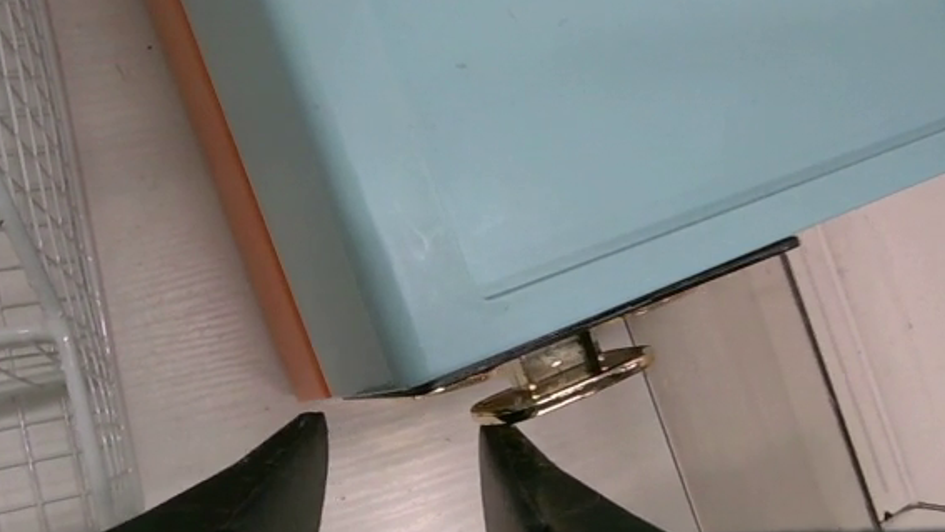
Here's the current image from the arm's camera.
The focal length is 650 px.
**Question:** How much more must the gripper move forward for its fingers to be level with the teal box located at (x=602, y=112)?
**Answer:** 0.019 m or so.

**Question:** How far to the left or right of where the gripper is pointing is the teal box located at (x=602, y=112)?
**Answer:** Roughly 0.036 m to the right for the teal box located at (x=602, y=112).

